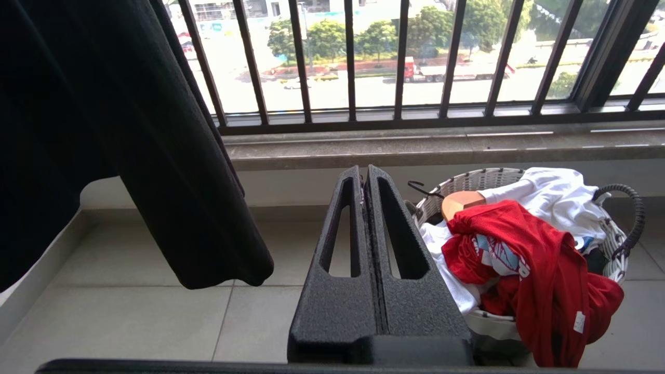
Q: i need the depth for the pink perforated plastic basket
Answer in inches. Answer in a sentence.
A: I don't see a pink perforated plastic basket.
Q: How far does the basket lie from the point of view of this shot? Answer in inches. Answer in a sentence.
A: It's roughly 30.0 inches from the lens.
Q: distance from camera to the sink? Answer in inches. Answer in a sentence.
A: This image doesn't seem to have a sink in it.
